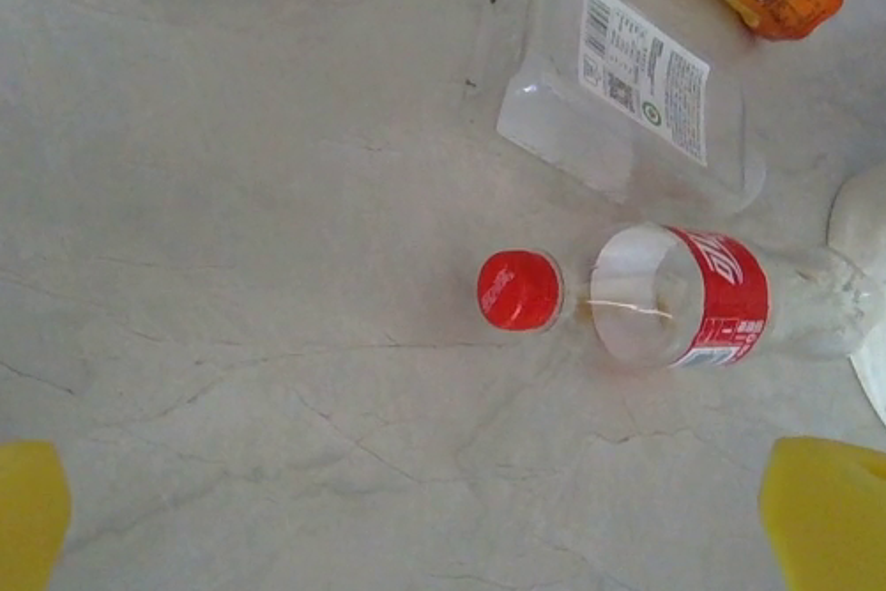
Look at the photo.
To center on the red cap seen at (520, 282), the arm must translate right.
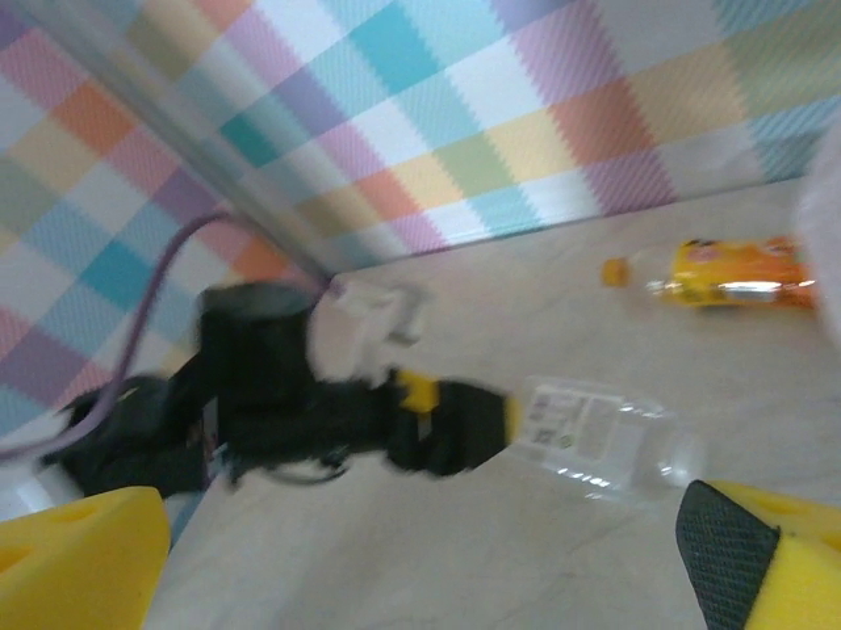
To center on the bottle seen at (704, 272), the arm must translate right.
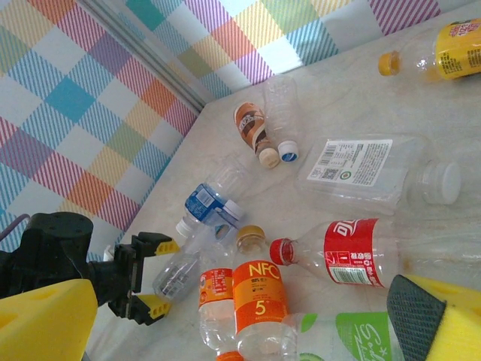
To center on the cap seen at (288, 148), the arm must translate right.
